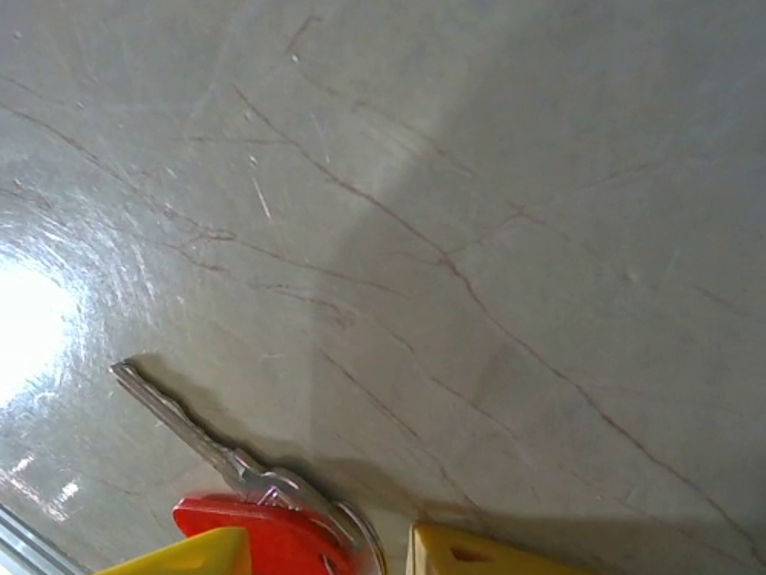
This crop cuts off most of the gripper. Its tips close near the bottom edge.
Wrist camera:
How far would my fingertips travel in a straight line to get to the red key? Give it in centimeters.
1.5
